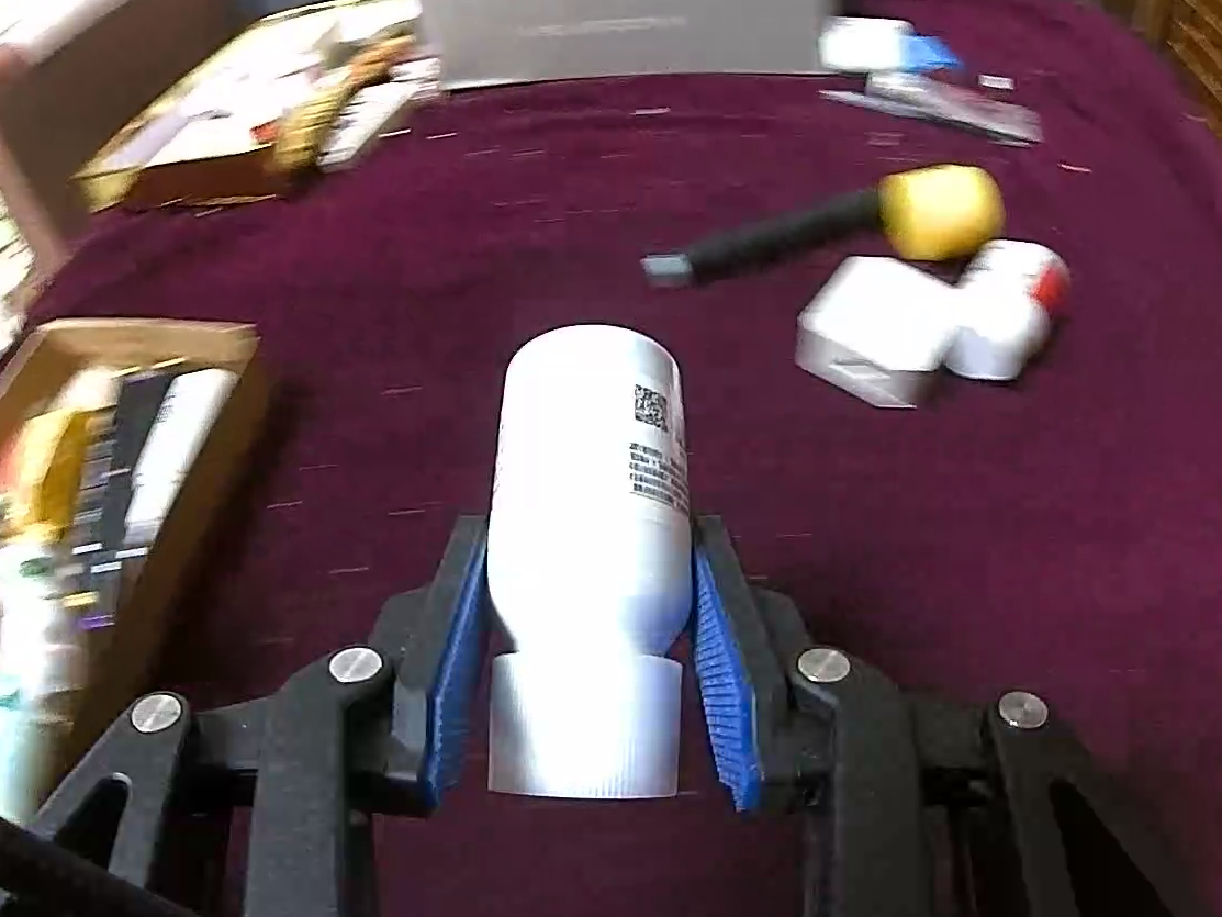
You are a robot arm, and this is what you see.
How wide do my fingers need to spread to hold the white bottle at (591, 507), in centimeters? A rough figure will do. 3 cm
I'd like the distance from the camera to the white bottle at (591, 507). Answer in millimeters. 100 mm
